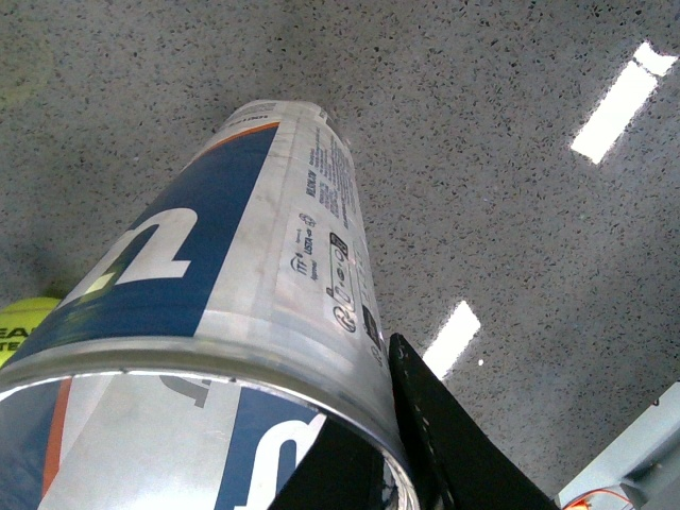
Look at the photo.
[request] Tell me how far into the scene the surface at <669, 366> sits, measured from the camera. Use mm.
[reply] ~312 millimetres
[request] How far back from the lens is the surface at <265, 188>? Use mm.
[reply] ~97 millimetres
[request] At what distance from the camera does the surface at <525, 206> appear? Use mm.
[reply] ~269 millimetres
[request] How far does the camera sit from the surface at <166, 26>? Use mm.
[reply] ~234 millimetres
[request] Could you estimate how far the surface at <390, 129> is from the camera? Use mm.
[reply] ~252 millimetres
